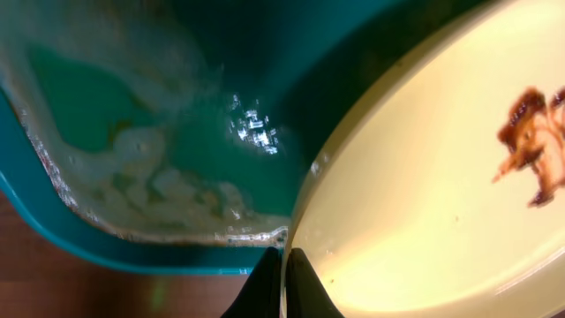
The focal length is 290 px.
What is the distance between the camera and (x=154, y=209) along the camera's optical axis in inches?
5.56

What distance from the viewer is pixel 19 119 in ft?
0.354

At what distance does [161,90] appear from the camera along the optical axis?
106 mm

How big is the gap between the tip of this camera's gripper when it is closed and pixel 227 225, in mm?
63

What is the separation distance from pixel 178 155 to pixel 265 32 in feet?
0.207

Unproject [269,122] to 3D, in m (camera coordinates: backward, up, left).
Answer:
(-0.117, 0.015, 0.006)

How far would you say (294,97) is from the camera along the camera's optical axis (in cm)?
11.2

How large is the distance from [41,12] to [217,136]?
68 millimetres

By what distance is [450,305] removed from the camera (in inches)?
6.18

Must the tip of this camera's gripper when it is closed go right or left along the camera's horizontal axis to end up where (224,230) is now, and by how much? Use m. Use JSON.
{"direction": "left", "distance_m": 0.031}

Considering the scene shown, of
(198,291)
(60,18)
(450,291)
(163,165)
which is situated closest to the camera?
(60,18)

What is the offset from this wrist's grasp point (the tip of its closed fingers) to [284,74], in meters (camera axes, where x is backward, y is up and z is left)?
(-0.011, 0.065, -0.001)

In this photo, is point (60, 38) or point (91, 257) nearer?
point (60, 38)

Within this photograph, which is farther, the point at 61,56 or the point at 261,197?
the point at 261,197

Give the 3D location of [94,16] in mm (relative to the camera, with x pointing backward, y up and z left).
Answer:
(-90, 46, 60)

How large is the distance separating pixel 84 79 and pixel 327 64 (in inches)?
3.49

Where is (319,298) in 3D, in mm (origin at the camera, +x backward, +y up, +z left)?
(-62, -30, -8)

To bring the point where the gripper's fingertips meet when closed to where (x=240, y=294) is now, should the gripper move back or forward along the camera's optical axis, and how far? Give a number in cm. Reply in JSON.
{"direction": "back", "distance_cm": 3.1}

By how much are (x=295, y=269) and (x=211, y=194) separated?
0.074 metres

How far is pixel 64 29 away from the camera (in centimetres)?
9.2

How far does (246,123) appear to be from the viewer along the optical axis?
11.7 cm

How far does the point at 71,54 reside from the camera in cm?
9.7

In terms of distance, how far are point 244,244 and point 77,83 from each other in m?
0.108

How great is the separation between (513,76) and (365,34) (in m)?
0.058

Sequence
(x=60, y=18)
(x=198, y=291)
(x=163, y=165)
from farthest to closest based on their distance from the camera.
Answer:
(x=198, y=291), (x=163, y=165), (x=60, y=18)

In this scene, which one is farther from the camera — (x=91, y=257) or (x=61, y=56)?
(x=91, y=257)

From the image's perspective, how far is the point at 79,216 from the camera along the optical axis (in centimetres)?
13.9
